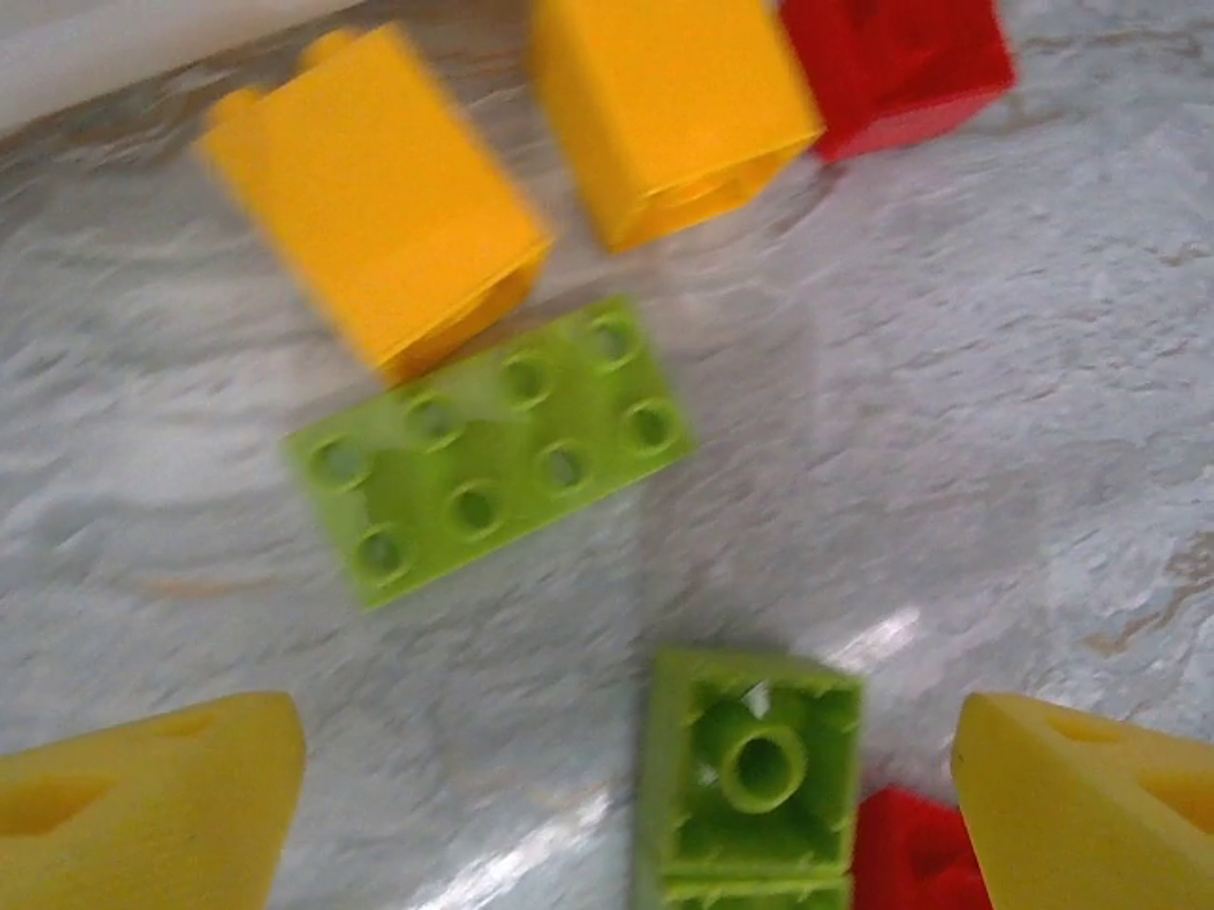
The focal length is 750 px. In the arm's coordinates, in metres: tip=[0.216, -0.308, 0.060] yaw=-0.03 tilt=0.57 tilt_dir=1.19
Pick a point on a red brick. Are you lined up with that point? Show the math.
Red brick: pixel (920, 854)
Spot straight below the gripper: (574, 667)
Error right in the picture ~ 0.058 m
Error up in the picture ~ -0.030 m
Picture right, in the arm's axes = (cos(yaw), sin(yaw)) = (cos(-0.03), sin(-0.03)) = (1.000, -0.030)
Picture up, in the arm's axes = (-sin(yaw), cos(yaw)) = (0.030, 1.000)
Move = error right * picture right + error up * picture up = 0.058 * (1.000, -0.030) + (-0.030) * (0.030, 1.000) = (0.057, -0.032) m
New position = tip + move = (0.216, -0.308) + (0.057, -0.032) = (0.273, -0.340) m
Length of the move = sqrt(0.057**2 + (-0.032)**2) = 0.065 m
Lined up (within 0.02 m)? 0.065 >= 0.02, so no
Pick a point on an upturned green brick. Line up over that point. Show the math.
Upturned green brick: pixel (750, 768)
Spot straight below the gripper: (574, 667)
Error right in the picture ~ 0.027 m
Error up in the picture ~ -0.015 m
Picture right, in the arm's axes = (cos(yaw), sin(yaw)) = (cos(-0.03), sin(-0.03)) = (1.000, -0.030)
Picture up, in the arm's axes = (-sin(yaw), cos(yaw)) = (0.030, 1.000)
Move = error right * picture right + error up * picture up = 0.027 * (1.000, -0.030) + (-0.015) * (0.030, 1.000) = (0.027, -0.016) m
New position = tip + move = (0.216, -0.308) + (0.027, -0.016) = (0.243, -0.324) m
Length of the move = sqrt(0.027**2 + (-0.016)**2) = 0.031 m
Lined up to begin with (within 0.02 m)? 0.031 >= 0.02, so no
